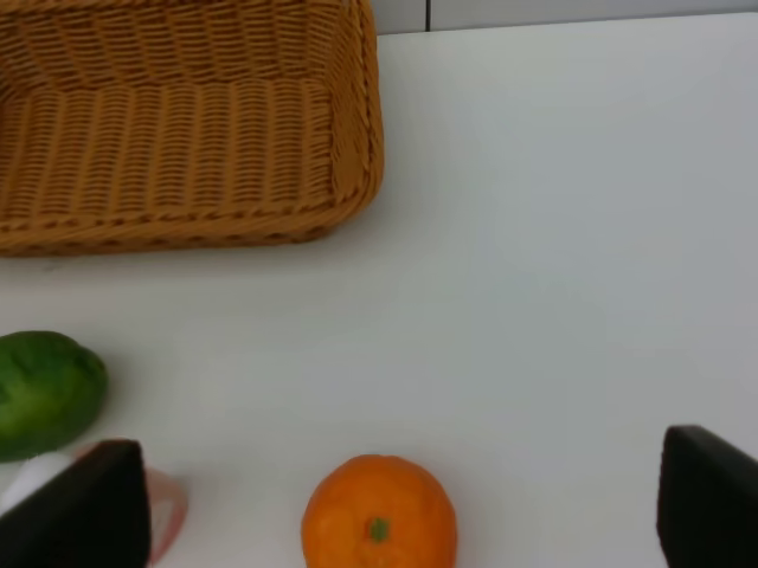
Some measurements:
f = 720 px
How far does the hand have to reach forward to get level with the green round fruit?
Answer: About 22.1 centimetres.
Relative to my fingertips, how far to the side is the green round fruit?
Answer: 15.8 centimetres left.
